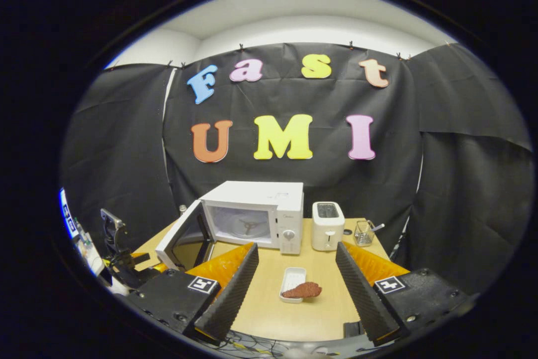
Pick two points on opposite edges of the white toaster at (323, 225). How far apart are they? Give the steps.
True size: about 12.2 cm
Edges: (312, 225), (344, 226)
Apparent size = sqrt((344 - 312)^2 + (226 - 225)^2) = 32 px
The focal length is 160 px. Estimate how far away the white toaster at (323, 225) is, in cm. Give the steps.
Depth = focal length * true size / apparent size = 160 * 12.2 / 32 = 61.0 cm
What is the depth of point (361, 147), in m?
0.864
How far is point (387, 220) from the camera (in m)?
0.943
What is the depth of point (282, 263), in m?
0.543
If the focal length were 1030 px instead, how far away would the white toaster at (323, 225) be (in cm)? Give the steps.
Depth = focal length * true size / apparent size = 1030 * 12.2 / 32 = 392.7 cm
